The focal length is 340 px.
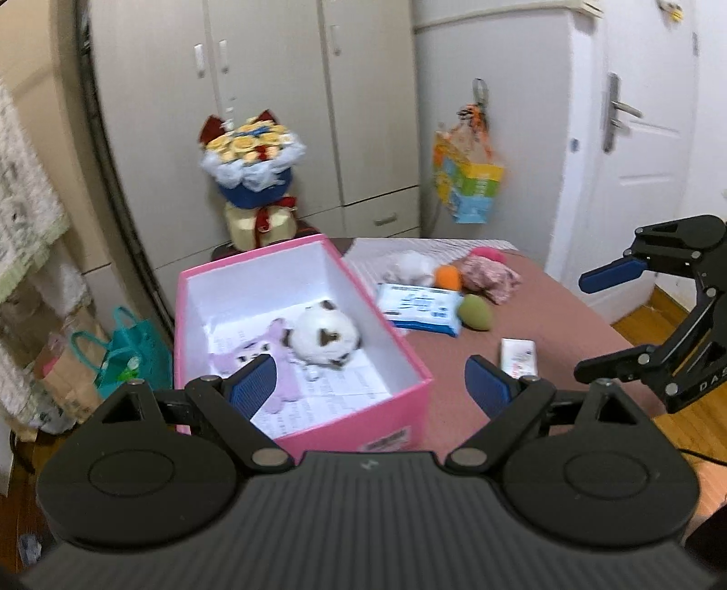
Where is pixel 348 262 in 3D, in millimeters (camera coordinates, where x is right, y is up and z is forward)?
(-31, 31, 585)

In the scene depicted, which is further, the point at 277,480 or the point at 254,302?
the point at 254,302

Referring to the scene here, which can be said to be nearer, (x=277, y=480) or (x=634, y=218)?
(x=277, y=480)

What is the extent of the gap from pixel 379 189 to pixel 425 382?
1075 millimetres

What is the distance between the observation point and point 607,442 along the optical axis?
0.176 ft

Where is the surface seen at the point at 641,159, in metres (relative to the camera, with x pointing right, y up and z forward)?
(0.876, 0.383, 0.763)

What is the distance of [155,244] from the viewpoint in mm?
915

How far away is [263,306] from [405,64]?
100.9cm

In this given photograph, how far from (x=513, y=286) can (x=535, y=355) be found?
0.142m

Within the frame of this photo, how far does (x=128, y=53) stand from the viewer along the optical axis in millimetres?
594

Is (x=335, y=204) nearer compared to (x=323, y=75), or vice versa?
(x=323, y=75)

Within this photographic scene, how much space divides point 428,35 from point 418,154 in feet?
1.554

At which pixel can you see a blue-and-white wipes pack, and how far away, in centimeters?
(420, 309), 45.5 centimeters

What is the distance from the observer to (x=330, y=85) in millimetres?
949

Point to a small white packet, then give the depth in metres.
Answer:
[518, 356], 0.371 metres

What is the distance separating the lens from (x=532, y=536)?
3.7 cm

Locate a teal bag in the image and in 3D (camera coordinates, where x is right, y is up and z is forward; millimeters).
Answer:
(132, 359), at (-727, -245, 850)

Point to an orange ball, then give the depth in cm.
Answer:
(448, 277), 49.2 cm

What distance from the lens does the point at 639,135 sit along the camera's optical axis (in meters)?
0.708

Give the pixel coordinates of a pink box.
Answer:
(411, 379)

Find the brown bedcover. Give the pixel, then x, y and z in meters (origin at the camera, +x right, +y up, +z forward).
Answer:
(559, 318), at (0.288, -0.057, 0.448)

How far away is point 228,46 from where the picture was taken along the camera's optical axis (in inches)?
29.03

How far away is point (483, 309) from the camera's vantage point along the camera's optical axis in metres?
0.433
